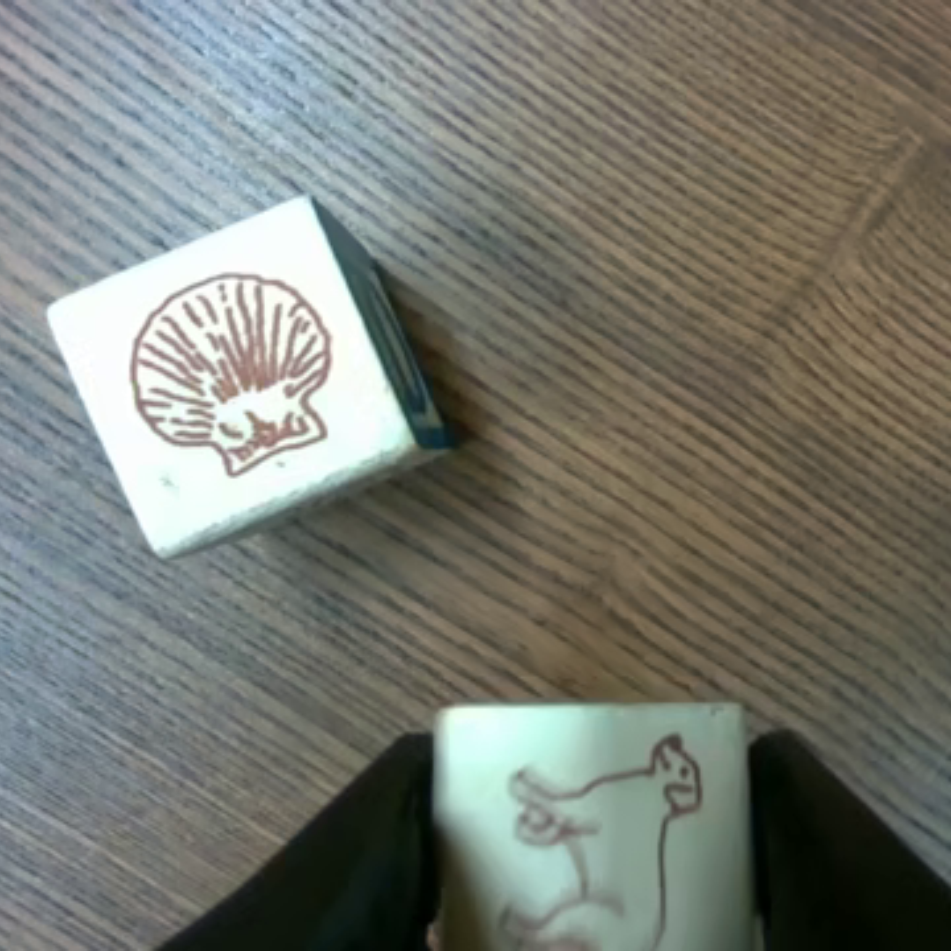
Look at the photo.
1. The shell drawing seen at [236, 342] is the target. How far do I shift sideways and vertically to align? (Unit: millimetres) Number only. Count left and up as positive.
(37, 46)
2. Along the line the hand is pointing, how far ahead of the fingertips does the shell drawing seen at [236, 342] lie? (Unit: millimetres) Number only.
15
